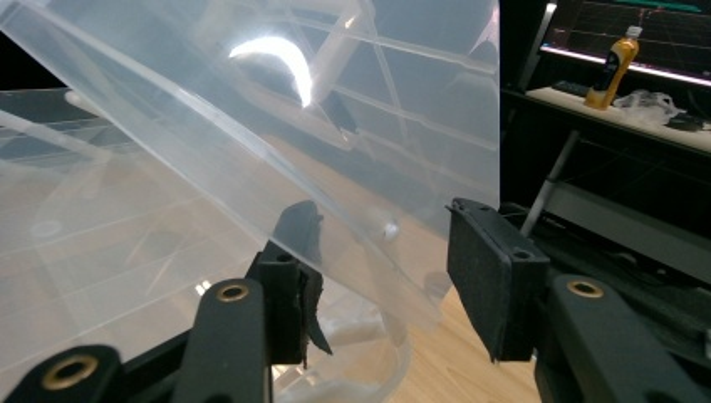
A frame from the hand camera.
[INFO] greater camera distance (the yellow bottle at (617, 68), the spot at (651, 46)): spot at (651, 46)
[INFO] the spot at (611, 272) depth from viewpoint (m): 1.6
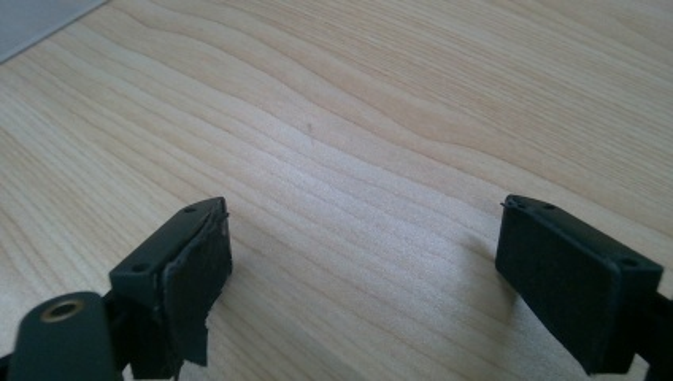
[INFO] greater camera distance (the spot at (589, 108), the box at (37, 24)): box at (37, 24)
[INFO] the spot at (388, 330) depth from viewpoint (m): 0.1
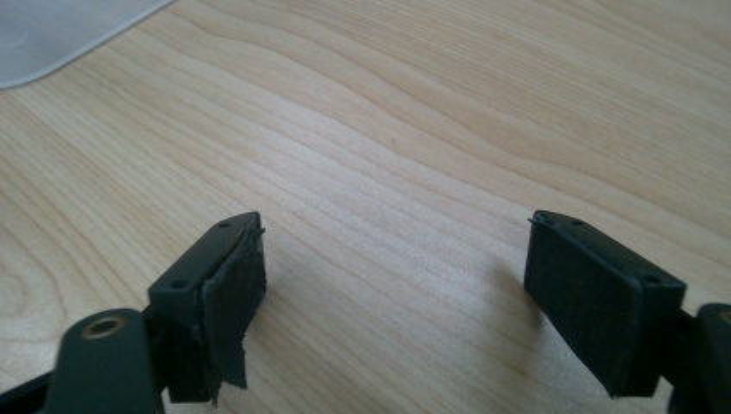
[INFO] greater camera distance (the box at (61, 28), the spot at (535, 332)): box at (61, 28)
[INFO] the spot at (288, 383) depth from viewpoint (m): 0.1
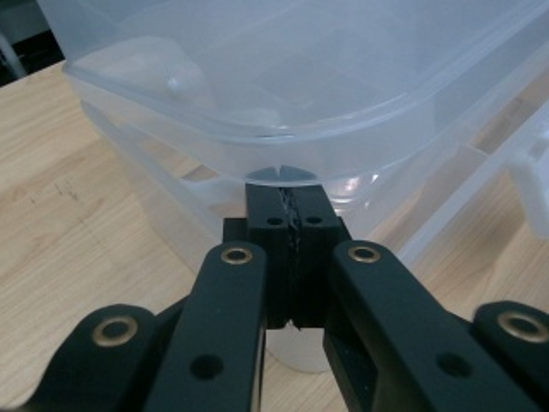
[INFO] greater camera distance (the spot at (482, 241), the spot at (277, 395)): spot at (482, 241)
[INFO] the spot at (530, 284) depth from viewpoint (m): 0.2
